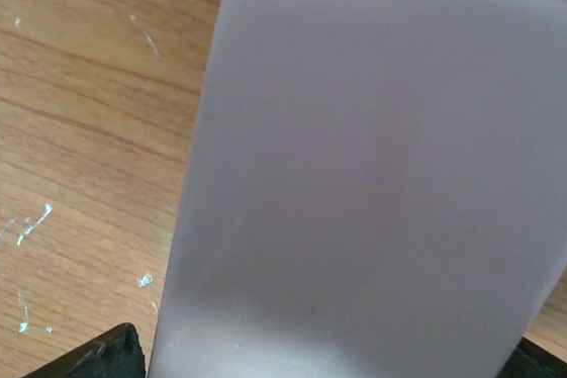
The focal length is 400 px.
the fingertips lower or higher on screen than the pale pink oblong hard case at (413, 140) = Lower.
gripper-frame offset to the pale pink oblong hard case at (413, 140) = Right by 1.6 cm, up by 5.2 cm, back by 0.5 cm.
